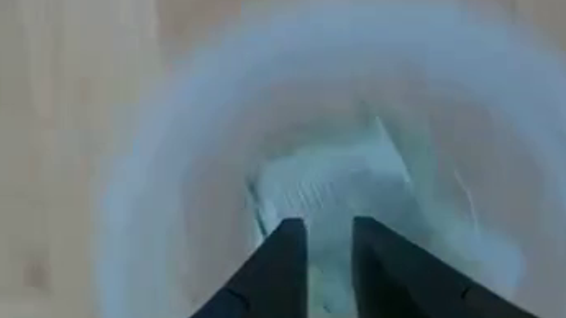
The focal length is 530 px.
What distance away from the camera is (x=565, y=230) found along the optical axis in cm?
14.6

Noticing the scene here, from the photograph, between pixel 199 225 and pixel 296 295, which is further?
pixel 199 225

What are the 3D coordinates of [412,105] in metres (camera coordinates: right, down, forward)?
(0.037, -0.015, 0.152)

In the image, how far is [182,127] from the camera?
163 millimetres

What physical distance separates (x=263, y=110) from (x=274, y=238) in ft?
0.225

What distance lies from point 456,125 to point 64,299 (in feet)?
0.433

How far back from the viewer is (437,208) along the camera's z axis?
14.9 centimetres

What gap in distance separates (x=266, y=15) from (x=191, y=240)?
0.072m

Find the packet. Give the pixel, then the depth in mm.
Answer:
[330, 182], 150 mm

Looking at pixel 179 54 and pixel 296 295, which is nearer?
pixel 296 295

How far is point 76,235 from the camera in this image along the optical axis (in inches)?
6.66

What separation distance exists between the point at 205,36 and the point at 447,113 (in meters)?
0.076

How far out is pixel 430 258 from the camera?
86 millimetres

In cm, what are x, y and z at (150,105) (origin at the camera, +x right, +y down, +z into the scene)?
(-4.2, -1.7, 16.6)

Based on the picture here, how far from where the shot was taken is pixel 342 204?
14.8 cm

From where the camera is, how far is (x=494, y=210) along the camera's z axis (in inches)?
5.83

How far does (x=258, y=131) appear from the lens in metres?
0.157
